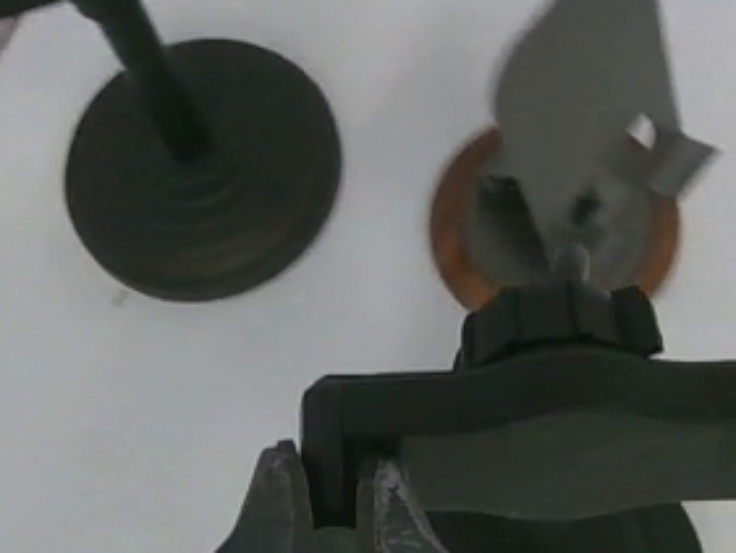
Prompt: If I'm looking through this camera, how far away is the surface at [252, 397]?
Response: Approximately 381 mm

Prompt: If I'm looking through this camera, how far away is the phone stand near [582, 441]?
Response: Approximately 147 mm

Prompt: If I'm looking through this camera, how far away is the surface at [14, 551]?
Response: Approximately 368 mm

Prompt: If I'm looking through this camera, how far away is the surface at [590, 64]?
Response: Approximately 290 mm

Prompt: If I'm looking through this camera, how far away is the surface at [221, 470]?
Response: Approximately 372 mm

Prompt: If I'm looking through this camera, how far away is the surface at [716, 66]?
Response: Approximately 412 mm

